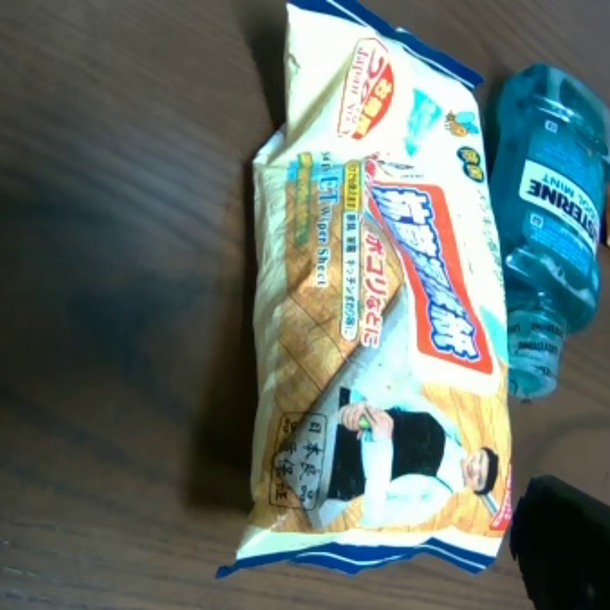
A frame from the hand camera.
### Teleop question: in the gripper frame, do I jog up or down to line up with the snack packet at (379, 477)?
Down.

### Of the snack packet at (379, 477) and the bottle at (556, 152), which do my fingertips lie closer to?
The snack packet.

